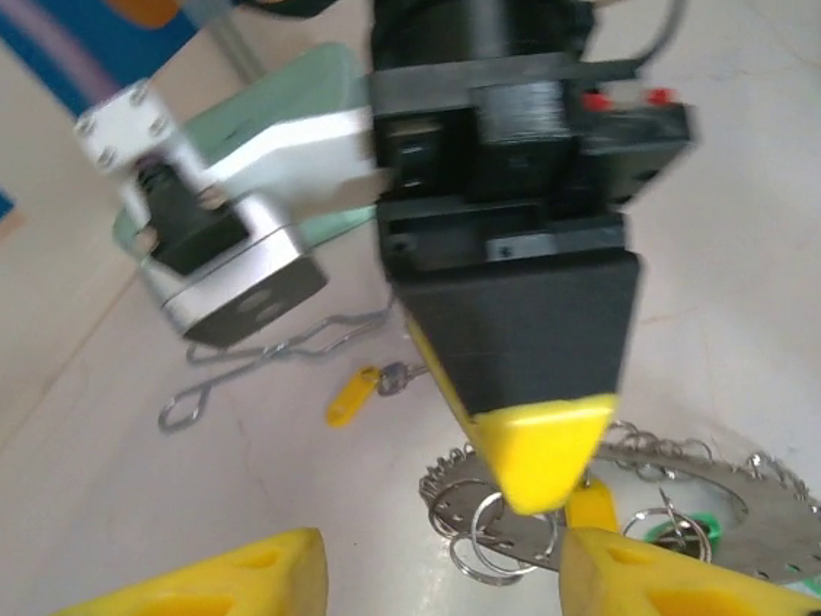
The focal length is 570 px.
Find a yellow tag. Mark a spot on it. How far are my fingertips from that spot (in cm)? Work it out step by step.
Where the fingertips would meet: at (442, 557), depth ≈ 9.4 cm
Yellow tag: at (347, 404), depth ≈ 37.6 cm
Forward = object depth - fingertip depth = 37.6 - 9.4 = 28.2 cm
Right of the fingertips ≈ -5.8 cm
Down from the fingertips ≈ 0.4 cm
Distance = sqrt(forward^2 + right^2 + down^2) = sqrt(28.2^2 + (-5.8)^2 + 0.4^2) = 28.8 cm
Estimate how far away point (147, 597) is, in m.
0.070
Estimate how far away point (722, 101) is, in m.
0.404
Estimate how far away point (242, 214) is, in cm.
14.0
